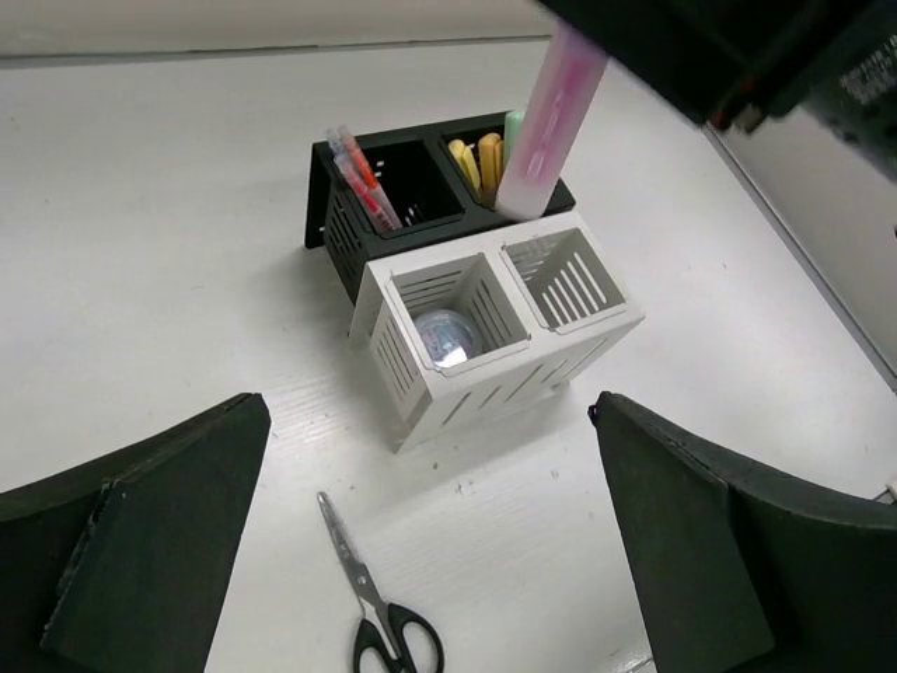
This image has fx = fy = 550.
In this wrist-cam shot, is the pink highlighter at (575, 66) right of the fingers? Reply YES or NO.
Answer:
YES
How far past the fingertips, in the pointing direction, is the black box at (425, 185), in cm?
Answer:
30.4 cm or so.
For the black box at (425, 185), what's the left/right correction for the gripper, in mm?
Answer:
Should be 15 mm to the left.
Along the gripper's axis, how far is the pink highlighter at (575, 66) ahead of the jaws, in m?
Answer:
Around 0.132 m to go.
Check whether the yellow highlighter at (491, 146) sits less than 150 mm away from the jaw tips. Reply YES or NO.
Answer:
NO
